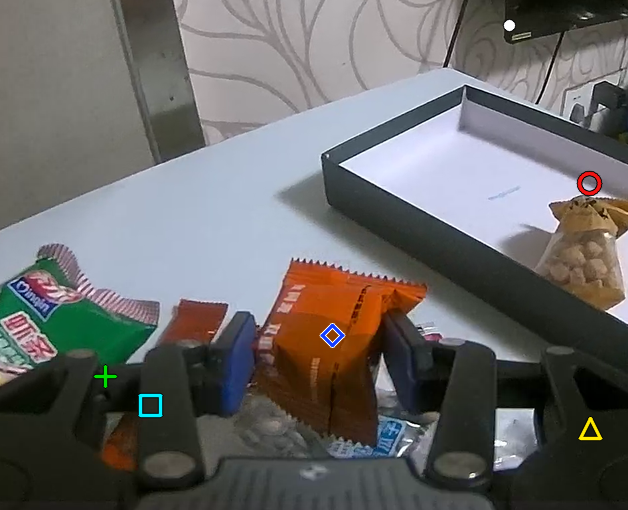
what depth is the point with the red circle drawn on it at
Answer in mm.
345
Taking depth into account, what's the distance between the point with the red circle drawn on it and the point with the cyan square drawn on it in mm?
369
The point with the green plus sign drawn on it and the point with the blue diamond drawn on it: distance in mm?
67
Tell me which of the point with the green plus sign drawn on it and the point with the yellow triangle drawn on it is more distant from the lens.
point with the green plus sign drawn on it
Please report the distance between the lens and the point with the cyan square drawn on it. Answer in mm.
78
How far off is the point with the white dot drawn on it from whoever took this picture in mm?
601
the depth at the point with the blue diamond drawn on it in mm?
140
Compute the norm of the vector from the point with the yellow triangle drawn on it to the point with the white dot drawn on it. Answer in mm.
676
